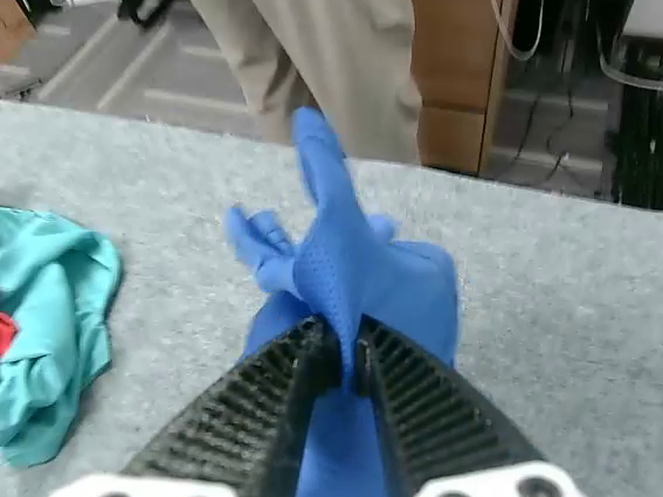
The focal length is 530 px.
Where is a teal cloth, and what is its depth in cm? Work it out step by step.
Pixel: (61, 269)
Opposite edges: (60, 218), (60, 448)
Size in pixels = 448 - 218 = 230 px
Physical size ≈ 19.2 cm
Depth = focal length · physical size / size in pixels = 530 · 19.2 / 230 = 44.2 cm
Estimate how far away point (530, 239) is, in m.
0.43
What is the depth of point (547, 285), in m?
0.41
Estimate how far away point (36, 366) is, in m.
0.37
